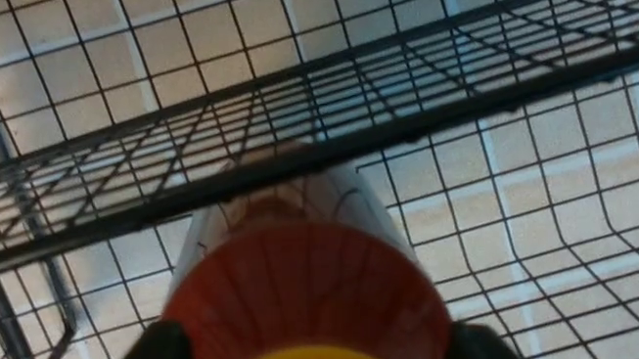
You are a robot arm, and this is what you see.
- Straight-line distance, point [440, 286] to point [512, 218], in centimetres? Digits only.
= 3.2
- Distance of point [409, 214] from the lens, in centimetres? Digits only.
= 28.5
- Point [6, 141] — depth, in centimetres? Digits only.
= 27.3
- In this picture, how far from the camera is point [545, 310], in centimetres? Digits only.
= 29.5
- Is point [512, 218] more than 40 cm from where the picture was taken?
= no
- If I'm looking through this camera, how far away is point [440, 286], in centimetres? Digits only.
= 29.3
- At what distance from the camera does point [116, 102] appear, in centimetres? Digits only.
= 27.0
